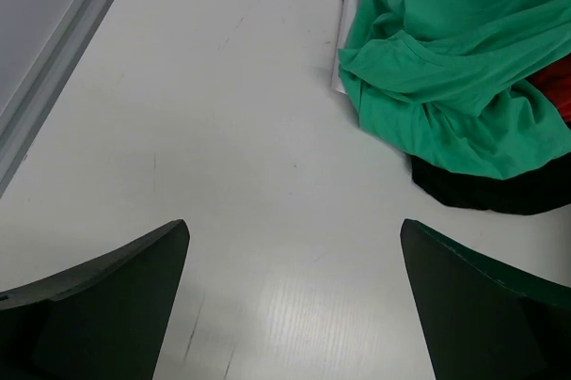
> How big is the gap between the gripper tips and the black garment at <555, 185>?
45 cm
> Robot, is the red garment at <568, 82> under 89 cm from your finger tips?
yep
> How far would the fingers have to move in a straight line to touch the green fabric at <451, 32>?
31 cm
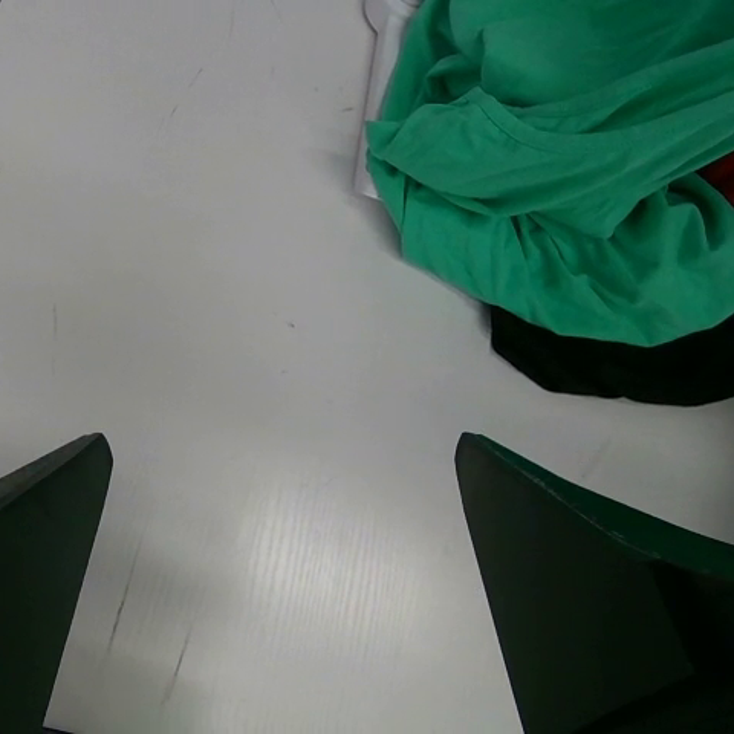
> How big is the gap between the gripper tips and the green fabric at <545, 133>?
27 cm
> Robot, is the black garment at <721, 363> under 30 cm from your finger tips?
nope
